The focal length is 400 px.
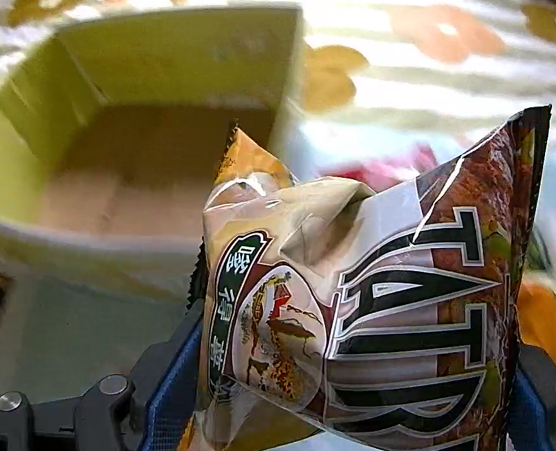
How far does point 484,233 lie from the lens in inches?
2.92

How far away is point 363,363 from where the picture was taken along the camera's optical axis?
0.072 meters

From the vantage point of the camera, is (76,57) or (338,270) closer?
(338,270)

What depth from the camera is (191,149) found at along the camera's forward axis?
41.6cm

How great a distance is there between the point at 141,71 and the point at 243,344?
1.410 ft

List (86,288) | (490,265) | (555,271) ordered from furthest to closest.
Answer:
(86,288)
(555,271)
(490,265)

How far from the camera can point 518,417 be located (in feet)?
0.233

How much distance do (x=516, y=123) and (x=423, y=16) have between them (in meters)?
1.050

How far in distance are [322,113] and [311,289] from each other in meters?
0.687

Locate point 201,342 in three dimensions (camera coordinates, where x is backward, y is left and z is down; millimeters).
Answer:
(-99, 21, 30)

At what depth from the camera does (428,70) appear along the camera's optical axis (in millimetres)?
782

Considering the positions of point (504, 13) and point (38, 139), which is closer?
point (38, 139)

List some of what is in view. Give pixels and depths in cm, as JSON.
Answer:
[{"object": "brown-and-cream snack bag", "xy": [366, 298], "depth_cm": 7.6}, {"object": "open yellow-green box", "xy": [141, 112], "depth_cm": 46.0}]

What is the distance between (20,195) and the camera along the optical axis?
36.9 centimetres

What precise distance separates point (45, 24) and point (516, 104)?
1322 millimetres

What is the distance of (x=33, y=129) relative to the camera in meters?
0.387

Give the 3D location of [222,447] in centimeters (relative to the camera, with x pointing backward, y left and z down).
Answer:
(-9.5, 1.7, 6.0)

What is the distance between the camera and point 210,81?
1.407 ft
